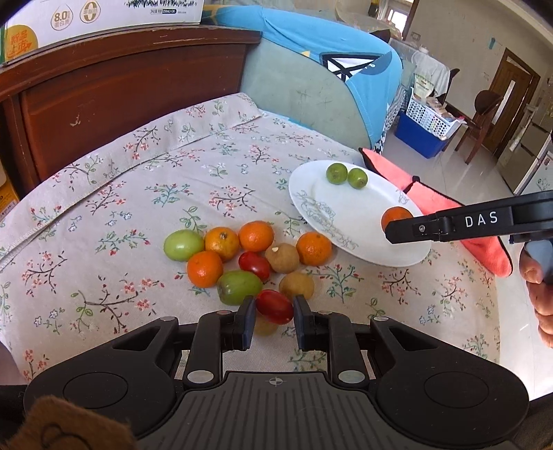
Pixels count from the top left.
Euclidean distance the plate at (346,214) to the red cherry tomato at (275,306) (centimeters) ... 20.6
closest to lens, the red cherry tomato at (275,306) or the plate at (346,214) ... red cherry tomato
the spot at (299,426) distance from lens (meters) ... 0.044
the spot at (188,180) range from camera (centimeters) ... 29.6
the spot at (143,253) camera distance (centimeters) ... 21.5
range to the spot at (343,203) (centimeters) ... 33.0
